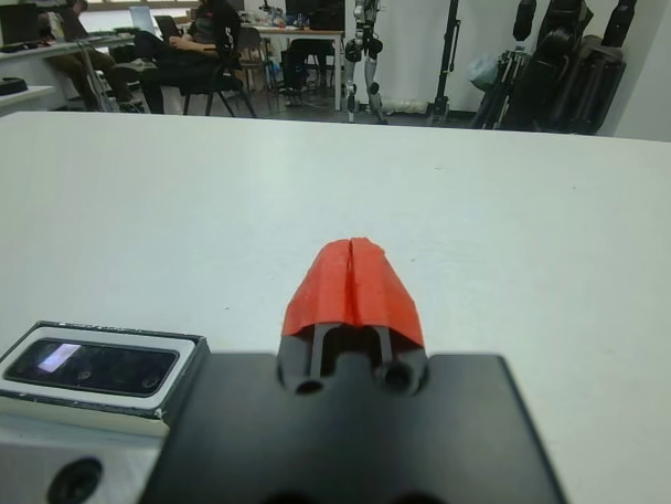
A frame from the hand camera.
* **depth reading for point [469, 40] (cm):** 296
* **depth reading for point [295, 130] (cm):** 59
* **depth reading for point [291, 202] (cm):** 36
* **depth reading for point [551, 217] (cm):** 33
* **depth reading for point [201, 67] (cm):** 264
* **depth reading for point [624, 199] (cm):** 37
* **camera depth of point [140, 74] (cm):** 254
